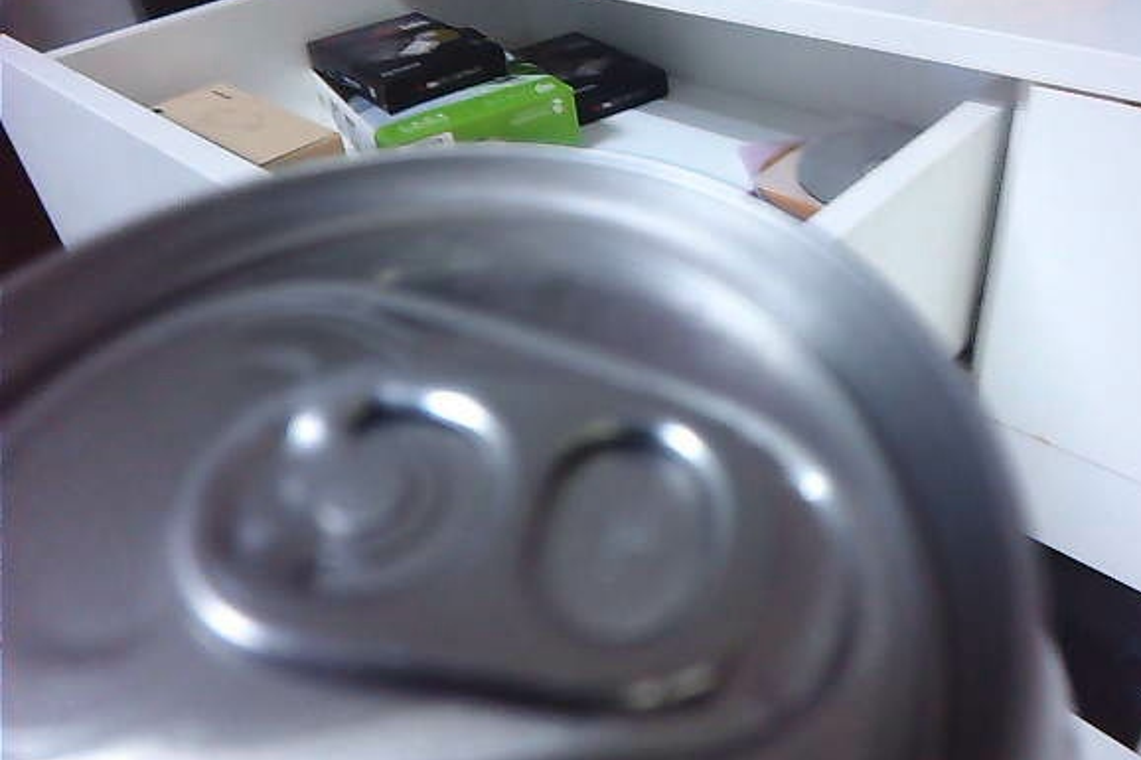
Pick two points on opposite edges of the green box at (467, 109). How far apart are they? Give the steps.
True size ≈ 11.1 cm
Edges: (408, 111), (574, 108)
Size in the image = sqrt((574 - 408)^2 + (111 - 108)^2) = 166 px
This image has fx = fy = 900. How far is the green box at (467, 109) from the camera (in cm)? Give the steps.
Depth = focal length * true size / size in the image = 900 * 11.1 / 166 = 60.2 cm
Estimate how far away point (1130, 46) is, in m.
0.37
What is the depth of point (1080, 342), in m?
0.44
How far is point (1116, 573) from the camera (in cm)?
48.7
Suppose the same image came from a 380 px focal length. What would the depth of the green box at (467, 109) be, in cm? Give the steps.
Depth = focal length * true size / size in the image = 380 * 11.1 / 166 = 25.4 cm
